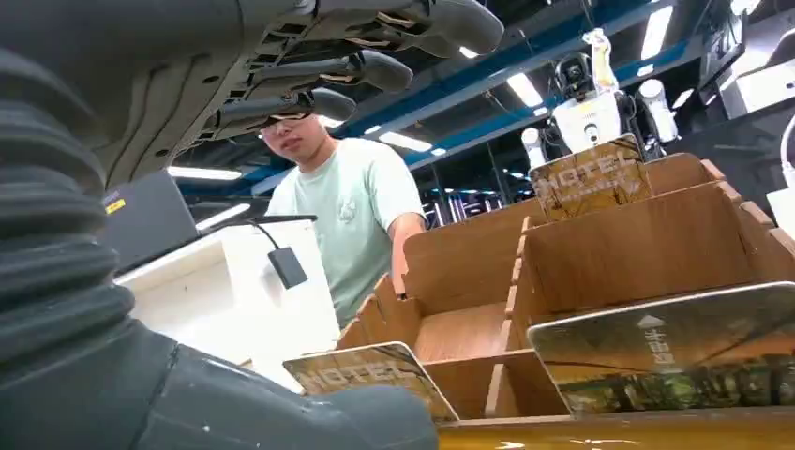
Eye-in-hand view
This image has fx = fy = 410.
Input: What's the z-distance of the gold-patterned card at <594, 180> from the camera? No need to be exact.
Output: About 219 mm.
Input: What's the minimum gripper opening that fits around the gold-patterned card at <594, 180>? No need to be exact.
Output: About 33 mm.
